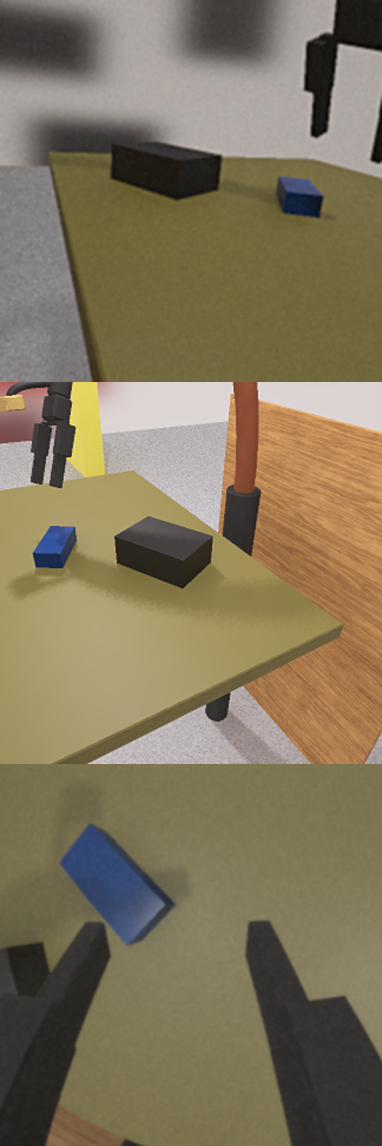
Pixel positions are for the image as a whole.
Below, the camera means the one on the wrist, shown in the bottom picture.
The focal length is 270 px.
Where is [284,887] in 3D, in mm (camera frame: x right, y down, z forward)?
(79, -56, 213)

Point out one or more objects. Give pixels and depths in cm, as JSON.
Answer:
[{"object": "block", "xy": [116, 885], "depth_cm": 21.3}]

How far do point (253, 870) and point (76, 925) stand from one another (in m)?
0.185

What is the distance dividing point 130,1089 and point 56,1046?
0.246m

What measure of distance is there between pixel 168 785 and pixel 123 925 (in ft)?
0.455

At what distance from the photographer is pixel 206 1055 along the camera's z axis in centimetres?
25.7

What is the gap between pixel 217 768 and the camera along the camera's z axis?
20.5 cm

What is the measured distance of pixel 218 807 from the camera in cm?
21.2

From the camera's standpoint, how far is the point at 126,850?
0.780ft

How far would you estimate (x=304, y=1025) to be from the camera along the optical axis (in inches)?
2.77

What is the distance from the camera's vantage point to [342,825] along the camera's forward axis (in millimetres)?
191

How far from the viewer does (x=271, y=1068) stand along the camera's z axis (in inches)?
9.67

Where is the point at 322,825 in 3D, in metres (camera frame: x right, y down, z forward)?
(0.116, -0.108, 0.195)

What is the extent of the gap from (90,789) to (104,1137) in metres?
0.794

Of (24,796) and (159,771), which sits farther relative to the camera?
(24,796)

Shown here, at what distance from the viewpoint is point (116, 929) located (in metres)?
0.219
